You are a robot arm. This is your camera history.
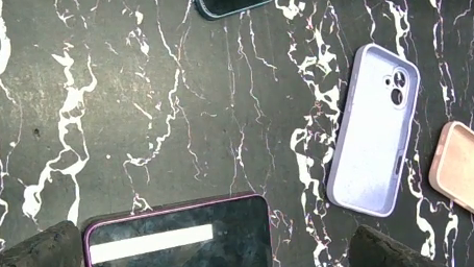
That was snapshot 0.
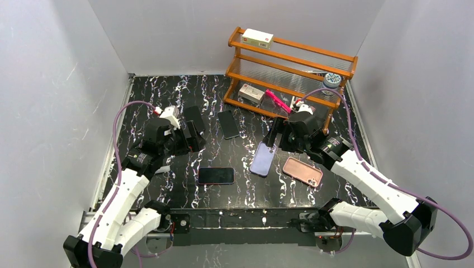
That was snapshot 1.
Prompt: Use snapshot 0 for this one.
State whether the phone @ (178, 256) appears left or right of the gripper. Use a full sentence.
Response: To line up with the phone @ (178, 256), the gripper must shift left.

